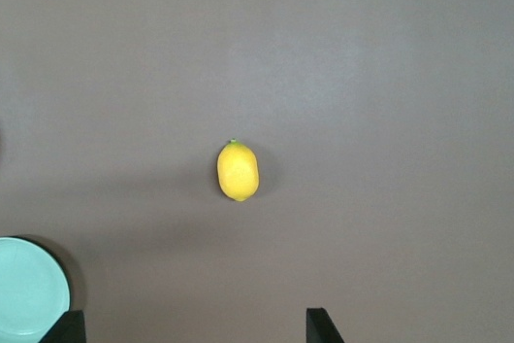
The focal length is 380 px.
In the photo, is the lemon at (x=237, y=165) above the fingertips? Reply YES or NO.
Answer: YES
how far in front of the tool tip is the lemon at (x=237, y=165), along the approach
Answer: 0.381 m
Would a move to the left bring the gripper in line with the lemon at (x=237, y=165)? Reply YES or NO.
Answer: NO
